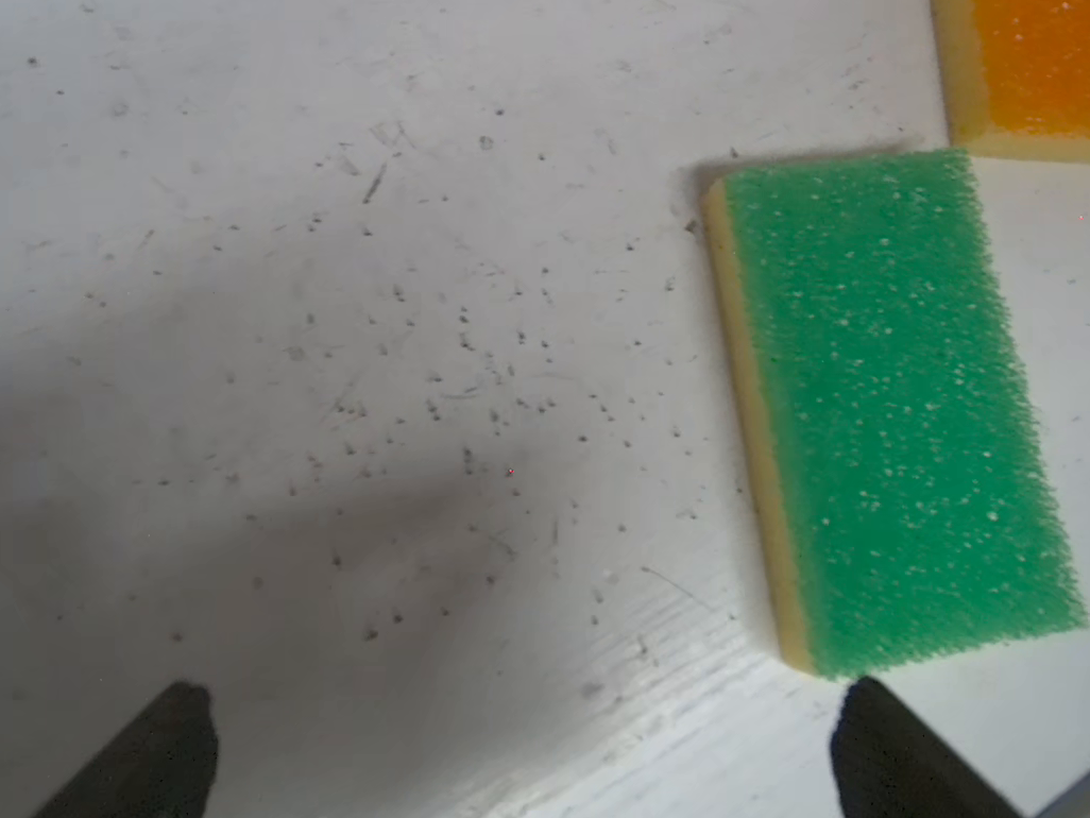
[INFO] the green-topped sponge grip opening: 7 centimeters.
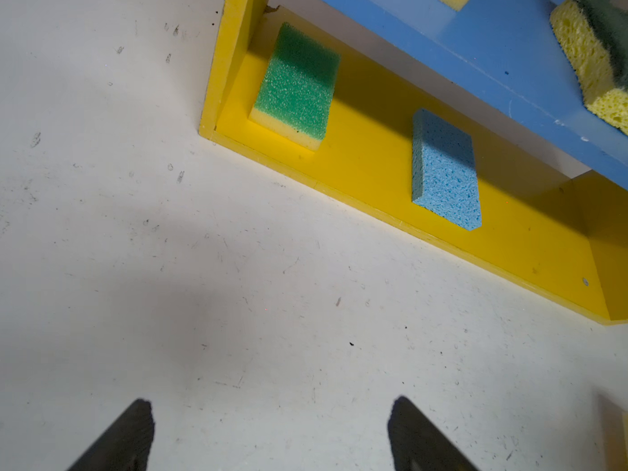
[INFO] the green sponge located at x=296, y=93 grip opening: 7 centimeters.
